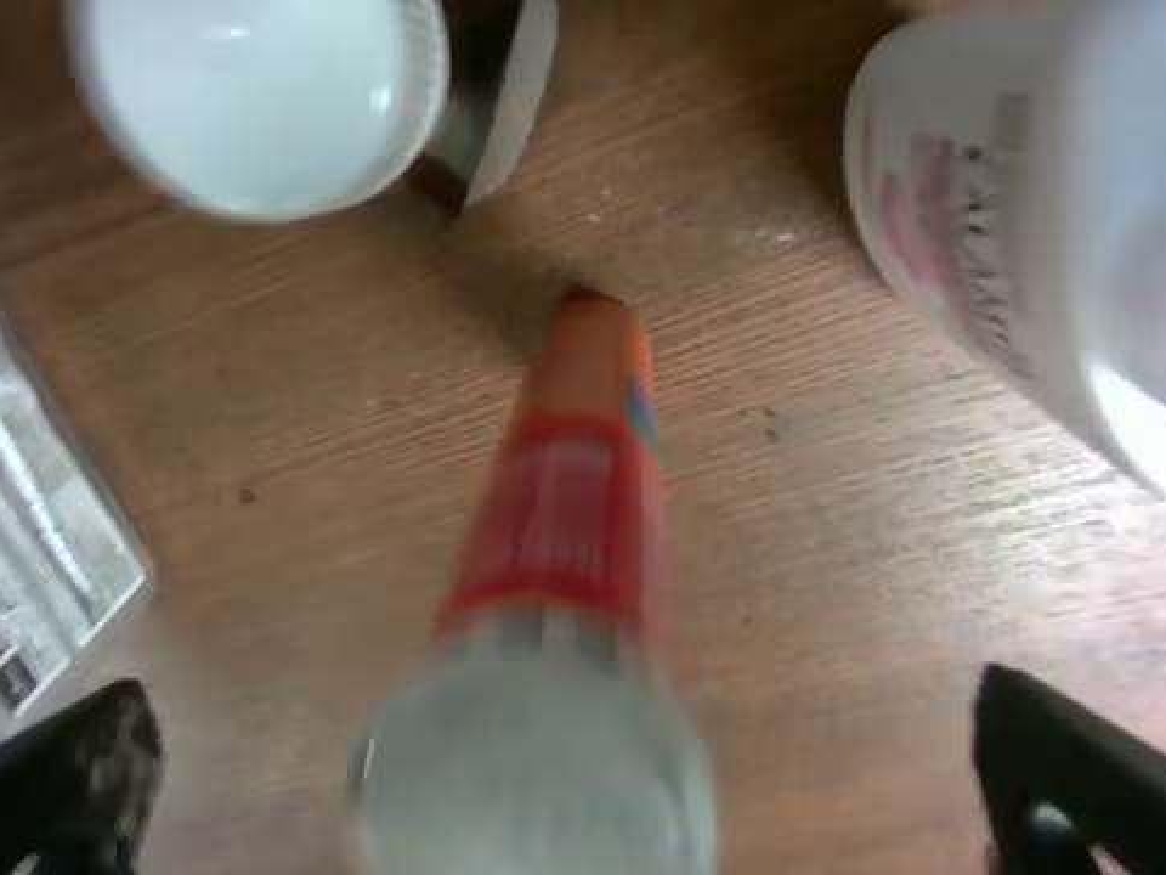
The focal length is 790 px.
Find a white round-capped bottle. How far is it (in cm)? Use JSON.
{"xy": [256, 100], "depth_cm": 6.8}
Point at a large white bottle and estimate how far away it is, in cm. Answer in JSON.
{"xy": [1101, 222], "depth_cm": 7.9}
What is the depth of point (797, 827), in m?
0.25
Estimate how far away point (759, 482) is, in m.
0.20
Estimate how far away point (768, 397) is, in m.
0.19
